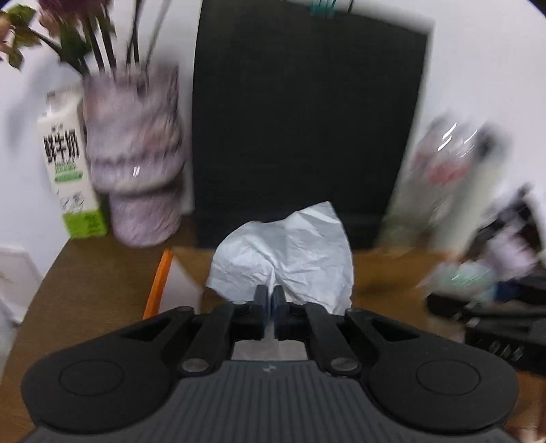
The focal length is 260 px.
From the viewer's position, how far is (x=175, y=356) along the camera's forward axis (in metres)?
0.07

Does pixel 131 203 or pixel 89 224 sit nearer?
pixel 131 203

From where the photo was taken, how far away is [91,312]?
22.5 cm

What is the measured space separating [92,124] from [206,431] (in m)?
0.30

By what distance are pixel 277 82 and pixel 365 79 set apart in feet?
0.31

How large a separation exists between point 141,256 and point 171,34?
0.995ft

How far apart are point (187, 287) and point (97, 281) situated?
143mm

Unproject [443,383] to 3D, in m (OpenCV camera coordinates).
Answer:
(0.042, 0.038, 0.043)

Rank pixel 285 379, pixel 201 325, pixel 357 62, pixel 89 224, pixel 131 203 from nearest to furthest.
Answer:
pixel 285 379 → pixel 201 325 → pixel 357 62 → pixel 131 203 → pixel 89 224

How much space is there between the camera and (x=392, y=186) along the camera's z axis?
0.30 m

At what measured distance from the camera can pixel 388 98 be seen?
0.23m

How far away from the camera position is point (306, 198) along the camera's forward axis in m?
0.30

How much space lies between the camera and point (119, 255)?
11.93 inches

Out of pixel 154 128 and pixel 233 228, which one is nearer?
pixel 154 128

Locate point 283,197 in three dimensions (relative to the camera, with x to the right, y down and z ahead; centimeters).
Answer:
(1.4, -3.7, 30.2)

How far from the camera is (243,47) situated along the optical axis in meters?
0.20

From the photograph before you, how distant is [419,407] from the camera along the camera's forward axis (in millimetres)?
38

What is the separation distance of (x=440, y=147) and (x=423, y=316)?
0.927ft

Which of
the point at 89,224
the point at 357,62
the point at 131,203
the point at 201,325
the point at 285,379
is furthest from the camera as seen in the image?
the point at 89,224

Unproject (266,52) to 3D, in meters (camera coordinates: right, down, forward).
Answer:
(-0.005, -0.173, 0.208)

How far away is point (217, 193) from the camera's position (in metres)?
0.29

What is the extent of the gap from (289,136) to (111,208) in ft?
0.82
